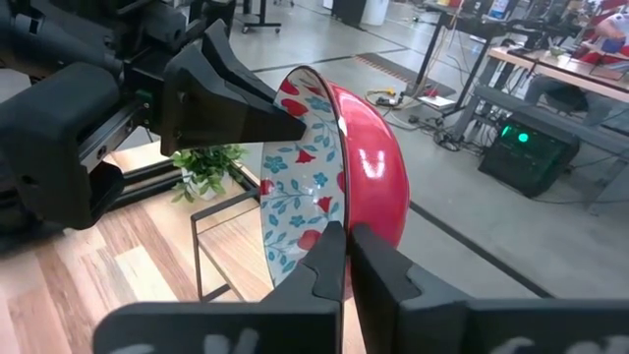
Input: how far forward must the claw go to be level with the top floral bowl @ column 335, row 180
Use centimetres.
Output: 8.1
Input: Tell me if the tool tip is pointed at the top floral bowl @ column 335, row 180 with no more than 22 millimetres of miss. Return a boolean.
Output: True
